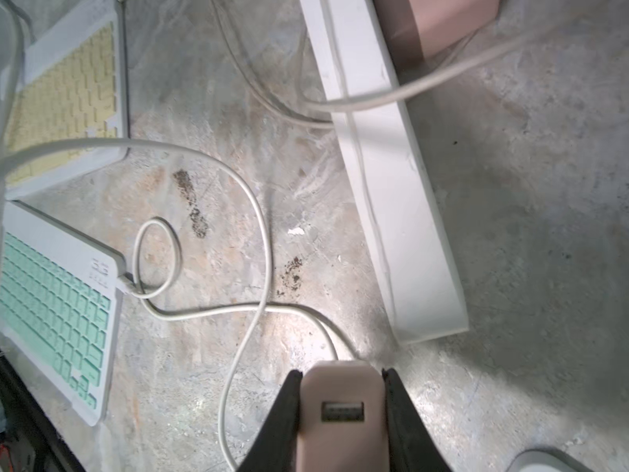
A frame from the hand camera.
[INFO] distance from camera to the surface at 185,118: 21cm
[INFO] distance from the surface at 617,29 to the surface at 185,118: 24cm
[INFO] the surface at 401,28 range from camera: 11cm
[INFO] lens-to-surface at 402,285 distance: 9cm
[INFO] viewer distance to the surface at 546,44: 10cm
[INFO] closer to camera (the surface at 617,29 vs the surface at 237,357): the surface at 617,29
